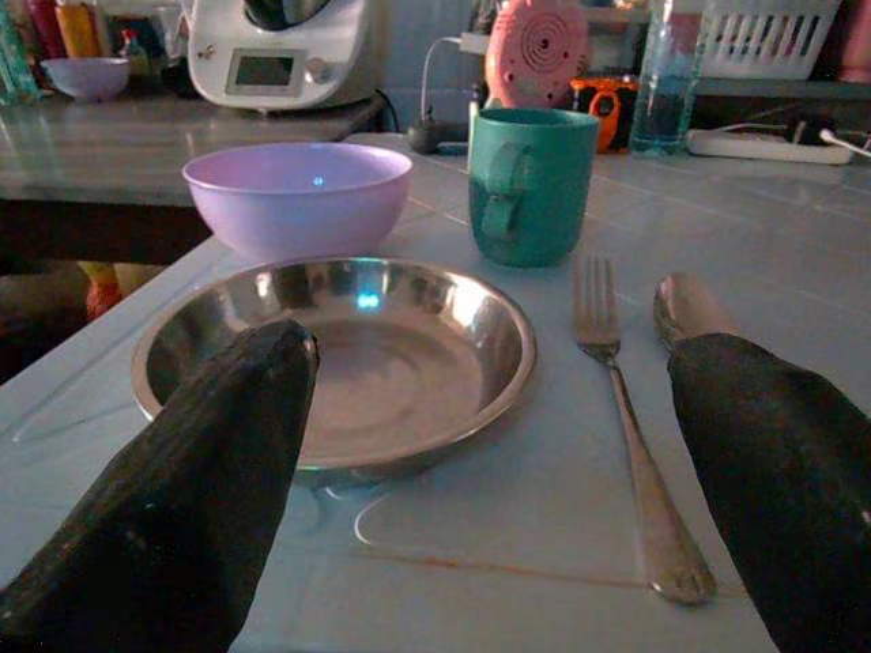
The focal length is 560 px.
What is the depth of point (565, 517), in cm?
18.6
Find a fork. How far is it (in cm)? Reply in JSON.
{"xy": [625, 410], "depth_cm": 23.4}
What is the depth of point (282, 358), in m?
0.086
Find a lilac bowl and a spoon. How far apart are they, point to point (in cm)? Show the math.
Lilac bowl: at (297, 197), depth: about 29.2 cm
Spoon: at (687, 306), depth: about 29.1 cm
Gap across the image: about 21.3 cm
Depth gap = 29.2 - 29.1 = 0.1 cm
Straight-line distance = sqrt(gap across the image^2 + depth gap^2) = sqrt(21.3^2 + 0.1^2) = 21.3 cm
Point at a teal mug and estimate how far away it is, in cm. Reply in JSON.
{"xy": [531, 184], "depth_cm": 32.2}
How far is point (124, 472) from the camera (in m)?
0.061
